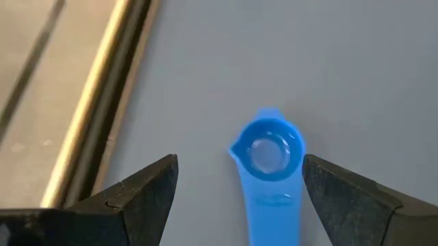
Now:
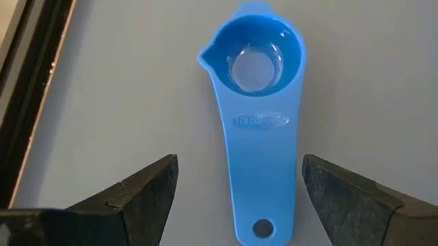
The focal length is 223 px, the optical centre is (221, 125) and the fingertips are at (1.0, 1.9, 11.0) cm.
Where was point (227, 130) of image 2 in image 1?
[249, 205]
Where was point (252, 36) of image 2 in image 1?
[266, 131]
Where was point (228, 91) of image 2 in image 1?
[251, 177]
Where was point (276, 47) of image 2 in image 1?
[284, 141]
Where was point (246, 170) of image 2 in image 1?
[264, 235]
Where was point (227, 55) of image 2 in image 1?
[248, 147]
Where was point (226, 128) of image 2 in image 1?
[248, 204]
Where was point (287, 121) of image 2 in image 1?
[294, 200]
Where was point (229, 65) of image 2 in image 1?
[249, 155]
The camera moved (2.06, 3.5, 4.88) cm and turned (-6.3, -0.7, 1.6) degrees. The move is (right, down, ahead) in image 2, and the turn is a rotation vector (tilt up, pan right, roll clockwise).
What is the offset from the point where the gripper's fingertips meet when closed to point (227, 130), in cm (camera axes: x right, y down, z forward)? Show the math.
In image 1: (249, 205)
Lens distortion: small
With the camera's turn undone = (249, 205) rotated by (6.3, 0.7, -1.6) degrees = (253, 178)
Disparity in y = 178 - 130 = 48 px
Pixels from centre = 178 - 125 = 53 px
Depth = (focal length * move down - pixels from centre * move ahead) / disparity = (223 * 3.5 - 53 * 4.88) / 48 = (780.5 - 258.64) / 48 = 521.86 / 48 = 10.9 cm
Right of the camera = (x - centre x) * depth / focal length = (227 - 221) * 10.9 / 223 = 0.3 cm
Down from the camera = (y - centre y) * depth / focal length = (130 - 125) * 10.9 / 223 = 0.2 cm
Offset = (right, down, depth) - fingertips = (0.3, 0.2, 10.9) - (1.0, 1.9, 11.0) = (-0.7, -1.7, -0.1) cm
Between the fingers? maybe
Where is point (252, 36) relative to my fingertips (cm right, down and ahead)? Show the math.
In image 1: (266, 131)
Lens distortion: small
With the camera's turn undone = (266, 131) rotated by (6.3, 0.7, -1.6) degrees = (269, 105)
Disparity in y = 105 - 36 = 69 px
Pixels from centre = 105 - 125 = -20 px
Depth = (focal length * move down - pixels from centre * move ahead) / disparity = (223 * 3.5 - (-20) * 4.88) / 69 = (780.5 - (-97.6)) / 69 = 878.1 / 69 = 12.7 cm
Right of the camera = (x - centre x) * depth / focal length = (252 - 221) * 12.7 / 223 = 1.8 cm
Down from the camera = (y - centre y) * depth / focal length = (36 - 125) * 12.7 / 223 = -5.1 cm
Offset = (right, down, depth) - fingertips = (1.8, -5.1, 12.7) - (1.0, 1.9, 11.0) = (0.8, -7.0, 1.7) cm
Between the fingers? no
